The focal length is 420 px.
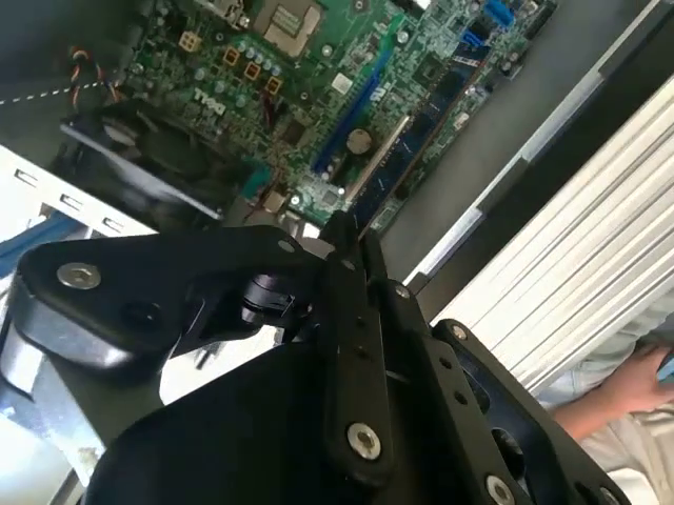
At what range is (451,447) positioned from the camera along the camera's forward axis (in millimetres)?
69

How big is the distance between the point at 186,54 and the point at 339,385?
0.321 meters

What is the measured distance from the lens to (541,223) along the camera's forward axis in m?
0.389

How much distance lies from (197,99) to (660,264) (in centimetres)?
47.1

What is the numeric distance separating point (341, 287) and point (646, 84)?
169mm

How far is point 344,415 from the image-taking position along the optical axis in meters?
0.065

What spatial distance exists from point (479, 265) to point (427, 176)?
0.154m

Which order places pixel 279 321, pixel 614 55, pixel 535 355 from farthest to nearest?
pixel 535 355 → pixel 614 55 → pixel 279 321

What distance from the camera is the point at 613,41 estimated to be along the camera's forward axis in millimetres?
219

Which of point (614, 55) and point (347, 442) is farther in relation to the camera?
point (614, 55)

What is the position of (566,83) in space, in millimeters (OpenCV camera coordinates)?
(133, -97, 238)

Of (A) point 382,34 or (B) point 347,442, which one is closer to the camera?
(B) point 347,442

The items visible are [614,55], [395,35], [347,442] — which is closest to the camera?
[347,442]

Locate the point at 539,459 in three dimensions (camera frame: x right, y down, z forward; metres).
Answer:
(0.042, 0.043, 0.085)

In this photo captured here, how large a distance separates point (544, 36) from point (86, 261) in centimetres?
33.1

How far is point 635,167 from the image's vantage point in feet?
1.198

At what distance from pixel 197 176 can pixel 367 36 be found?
0.166 m

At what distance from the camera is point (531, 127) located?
0.247m

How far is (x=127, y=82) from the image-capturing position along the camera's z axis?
32.5cm

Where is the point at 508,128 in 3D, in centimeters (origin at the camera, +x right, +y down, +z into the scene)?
(11.4, -8.1, 27.4)

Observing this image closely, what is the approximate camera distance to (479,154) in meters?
0.291

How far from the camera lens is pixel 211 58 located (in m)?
0.316

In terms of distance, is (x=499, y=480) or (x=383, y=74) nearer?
(x=499, y=480)
